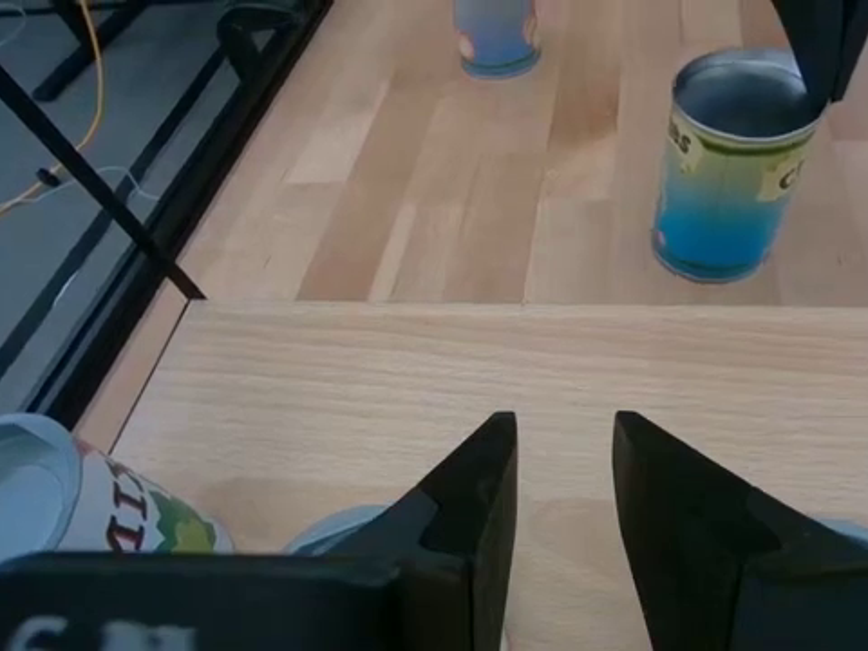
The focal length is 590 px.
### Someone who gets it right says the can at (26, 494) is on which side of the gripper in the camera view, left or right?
left

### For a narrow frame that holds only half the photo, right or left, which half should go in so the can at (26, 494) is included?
left

